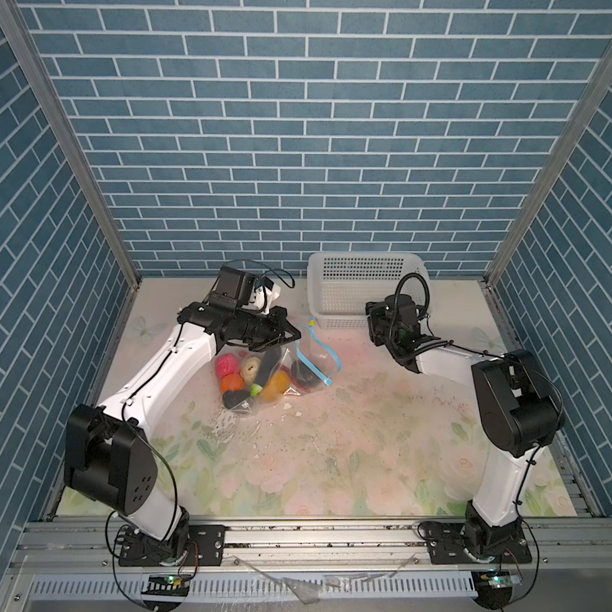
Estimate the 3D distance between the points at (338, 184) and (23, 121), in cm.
71.7
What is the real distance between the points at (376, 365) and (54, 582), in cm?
83.2
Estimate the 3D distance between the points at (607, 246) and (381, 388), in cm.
59.1
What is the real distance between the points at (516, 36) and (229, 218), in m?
0.776
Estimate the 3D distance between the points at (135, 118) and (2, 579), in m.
0.996
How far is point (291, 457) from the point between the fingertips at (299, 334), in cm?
29.5
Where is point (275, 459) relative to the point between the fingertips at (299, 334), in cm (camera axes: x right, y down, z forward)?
-5.5, 29.0, 5.7
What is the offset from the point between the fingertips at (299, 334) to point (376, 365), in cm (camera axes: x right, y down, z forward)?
21.0, 9.7, 22.3
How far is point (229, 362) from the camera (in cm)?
95.8
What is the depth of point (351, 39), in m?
0.752
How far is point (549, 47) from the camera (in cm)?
77.5
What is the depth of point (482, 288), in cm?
123.1
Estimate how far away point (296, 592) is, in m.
0.706
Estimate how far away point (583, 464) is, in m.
0.887
